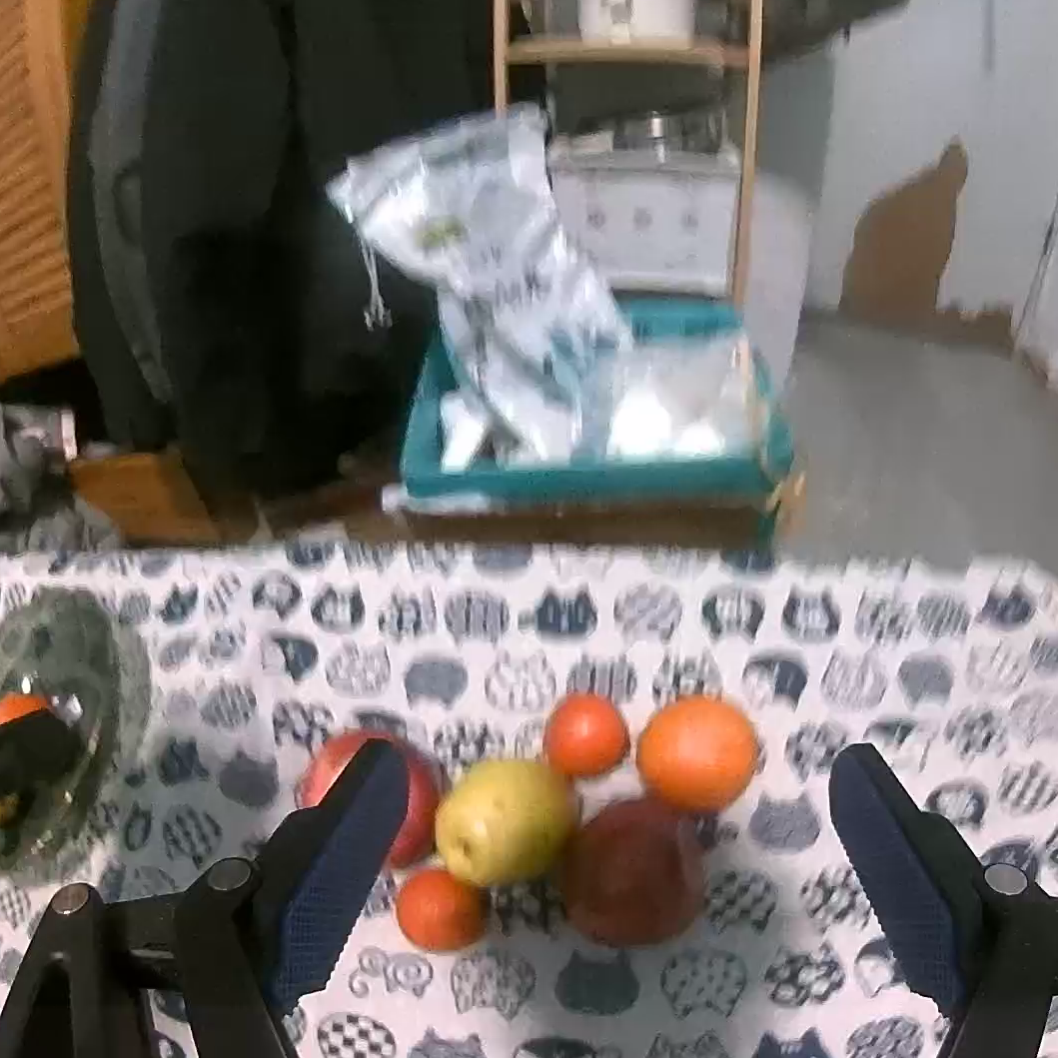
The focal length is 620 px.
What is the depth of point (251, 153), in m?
0.389
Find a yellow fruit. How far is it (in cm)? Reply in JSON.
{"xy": [505, 824], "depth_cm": 25.0}
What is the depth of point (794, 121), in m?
0.746
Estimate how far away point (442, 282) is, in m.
0.473
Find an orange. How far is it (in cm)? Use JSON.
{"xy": [698, 743], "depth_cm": 29.1}
